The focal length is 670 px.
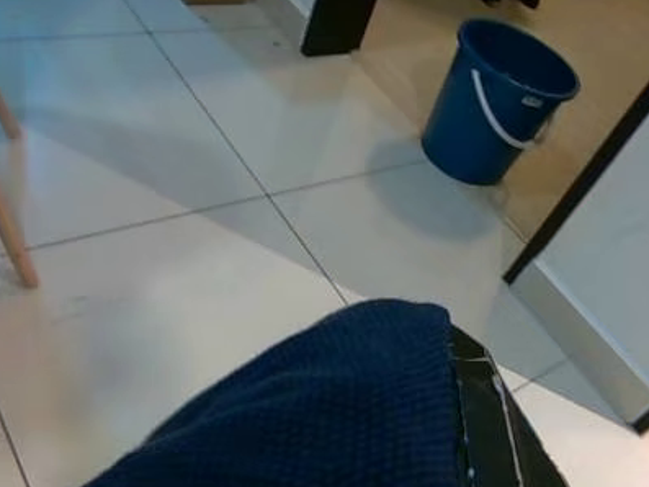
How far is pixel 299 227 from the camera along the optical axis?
4.292 ft

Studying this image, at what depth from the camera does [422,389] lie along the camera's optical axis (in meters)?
0.08

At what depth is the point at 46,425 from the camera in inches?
36.51

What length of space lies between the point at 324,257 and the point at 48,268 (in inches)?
18.60

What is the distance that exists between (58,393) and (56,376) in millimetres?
27

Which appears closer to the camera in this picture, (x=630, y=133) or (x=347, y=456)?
(x=347, y=456)

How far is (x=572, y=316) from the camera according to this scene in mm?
1248

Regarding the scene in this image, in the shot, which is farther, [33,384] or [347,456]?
[33,384]

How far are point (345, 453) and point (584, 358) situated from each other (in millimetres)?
1294

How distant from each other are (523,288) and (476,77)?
44.4 centimetres

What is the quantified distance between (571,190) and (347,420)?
1200 mm

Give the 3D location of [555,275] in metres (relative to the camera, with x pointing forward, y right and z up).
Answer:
(1.260, 0.442, -0.061)

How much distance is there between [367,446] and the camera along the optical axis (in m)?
0.07

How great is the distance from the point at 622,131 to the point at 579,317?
1.182 ft

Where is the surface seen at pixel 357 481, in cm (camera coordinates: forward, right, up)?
(6.6, 0.3, -2.4)

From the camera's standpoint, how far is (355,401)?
0.247 ft

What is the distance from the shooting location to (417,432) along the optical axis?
7.2cm

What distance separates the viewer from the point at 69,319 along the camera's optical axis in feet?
3.42

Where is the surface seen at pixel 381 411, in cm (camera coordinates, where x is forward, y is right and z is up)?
(7.4, 0.6, -1.9)

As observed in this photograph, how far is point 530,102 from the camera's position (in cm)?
135.5
